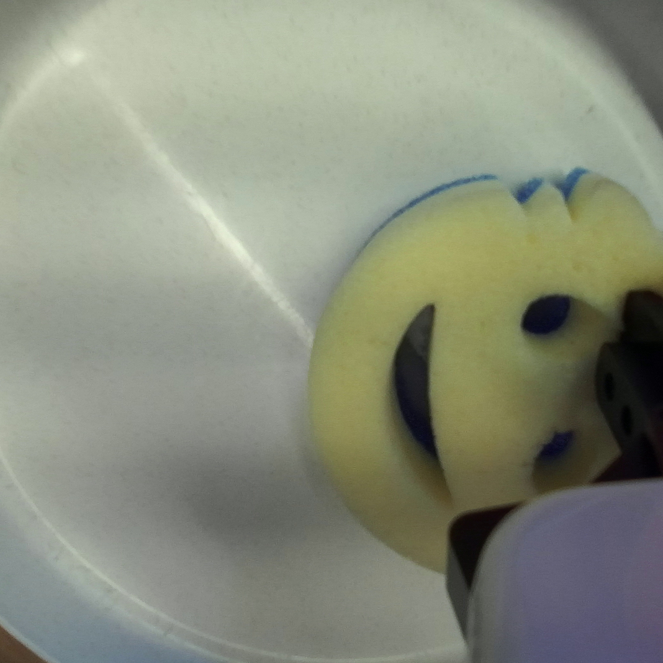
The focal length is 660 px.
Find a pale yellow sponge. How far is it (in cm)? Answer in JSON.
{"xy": [476, 253], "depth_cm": 15.2}
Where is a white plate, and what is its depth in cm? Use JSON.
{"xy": [141, 155], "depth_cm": 17.7}
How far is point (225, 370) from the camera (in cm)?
19.8
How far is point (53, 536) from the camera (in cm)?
21.3
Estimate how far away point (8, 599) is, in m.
0.20
